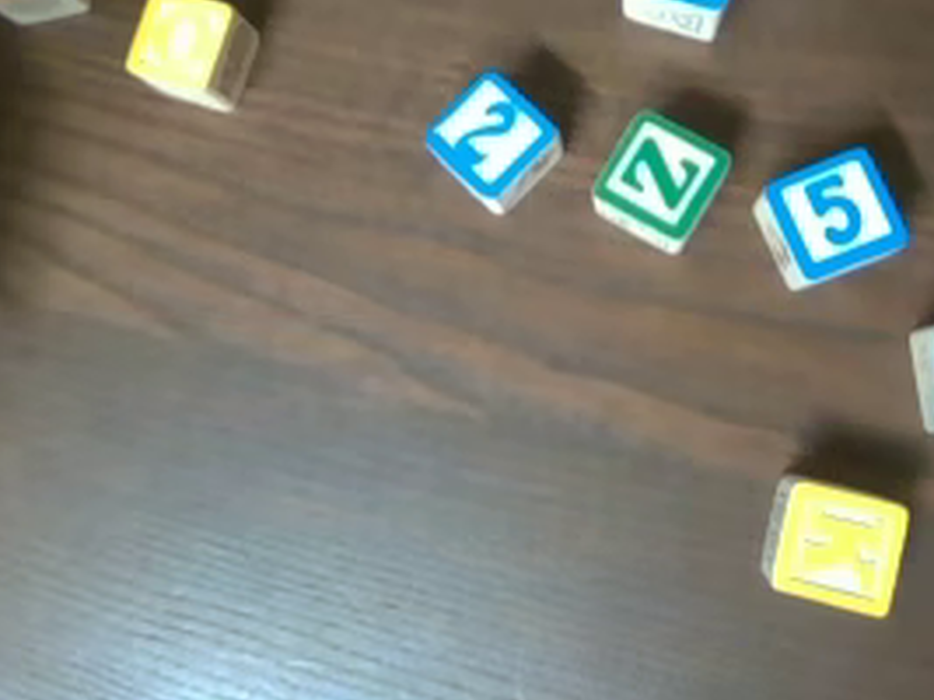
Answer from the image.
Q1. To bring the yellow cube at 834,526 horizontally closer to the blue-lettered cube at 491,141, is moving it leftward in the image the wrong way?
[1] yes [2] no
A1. [2] no

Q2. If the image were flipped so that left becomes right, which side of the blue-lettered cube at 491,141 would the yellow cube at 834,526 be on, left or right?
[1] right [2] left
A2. [2] left

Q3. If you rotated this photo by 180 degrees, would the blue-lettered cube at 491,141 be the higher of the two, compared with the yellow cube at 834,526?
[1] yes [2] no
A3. [2] no

